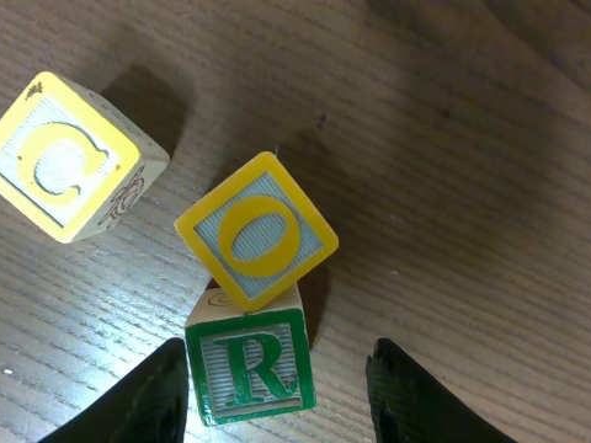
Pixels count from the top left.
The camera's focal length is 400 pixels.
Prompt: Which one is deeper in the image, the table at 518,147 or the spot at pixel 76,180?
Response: the table at 518,147

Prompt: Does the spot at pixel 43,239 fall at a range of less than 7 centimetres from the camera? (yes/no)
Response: no

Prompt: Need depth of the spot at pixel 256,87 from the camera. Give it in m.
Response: around 0.121 metres

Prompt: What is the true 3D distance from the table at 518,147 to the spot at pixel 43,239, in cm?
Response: around 15.3 centimetres

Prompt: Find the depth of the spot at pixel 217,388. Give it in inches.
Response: around 3.9 inches

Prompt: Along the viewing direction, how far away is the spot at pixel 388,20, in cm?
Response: around 12.2 centimetres

